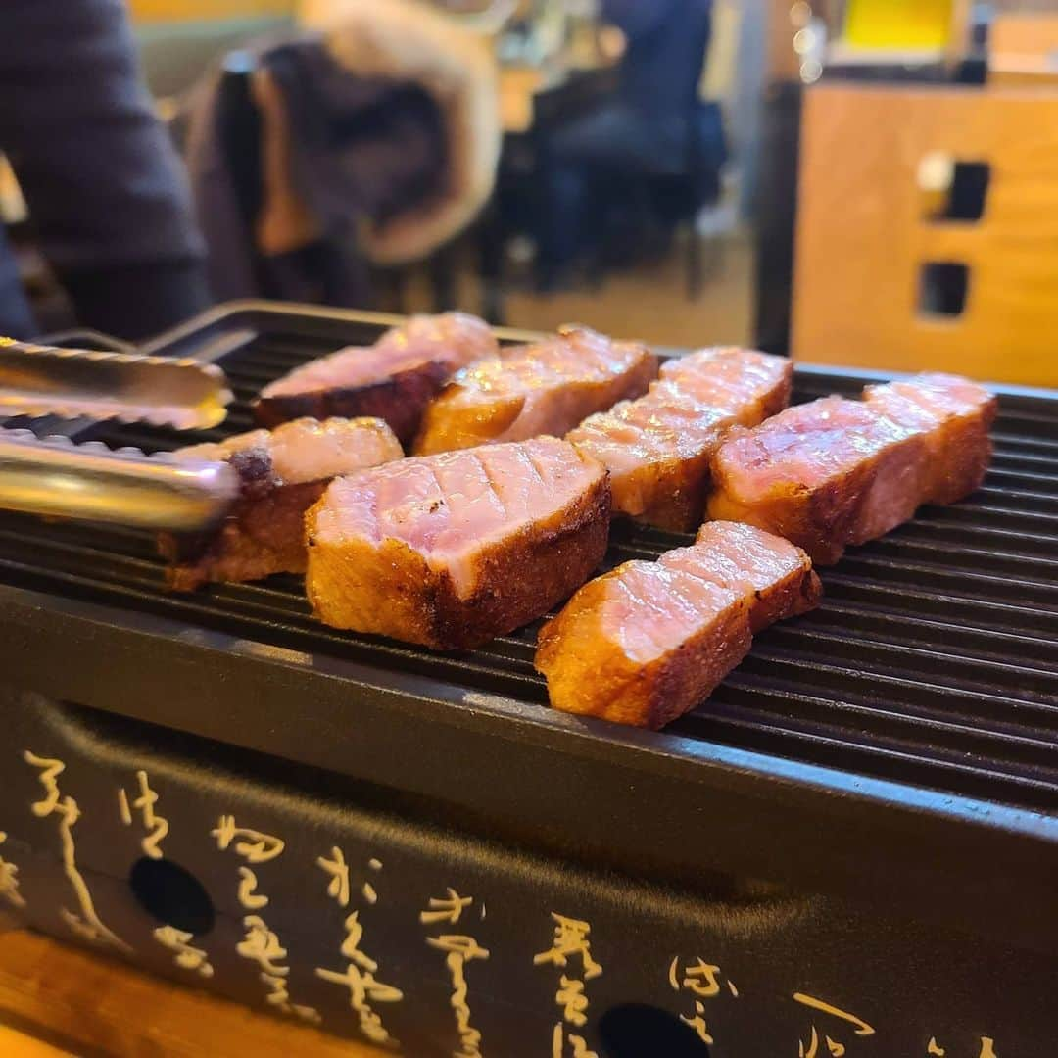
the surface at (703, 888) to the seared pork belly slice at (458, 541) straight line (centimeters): 7.1
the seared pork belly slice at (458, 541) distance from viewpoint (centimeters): 27.9
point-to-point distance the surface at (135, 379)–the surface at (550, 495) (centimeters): 7.5
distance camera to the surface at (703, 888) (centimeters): 26.7
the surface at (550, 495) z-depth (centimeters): 28.9
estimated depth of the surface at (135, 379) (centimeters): 28.3
